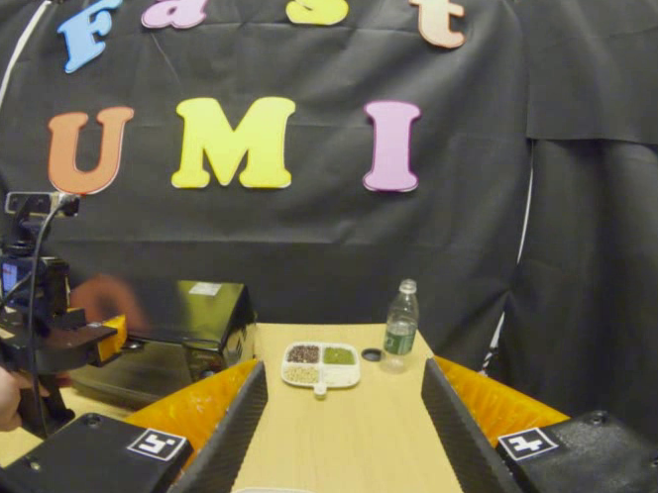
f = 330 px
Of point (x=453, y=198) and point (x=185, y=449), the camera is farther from point (x=453, y=198).
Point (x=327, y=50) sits 806mm from the camera.
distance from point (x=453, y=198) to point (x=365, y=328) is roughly 511mm
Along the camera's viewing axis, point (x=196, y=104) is 805mm out.
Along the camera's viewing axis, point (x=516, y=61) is 795mm out.
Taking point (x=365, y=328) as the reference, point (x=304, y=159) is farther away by 124mm.
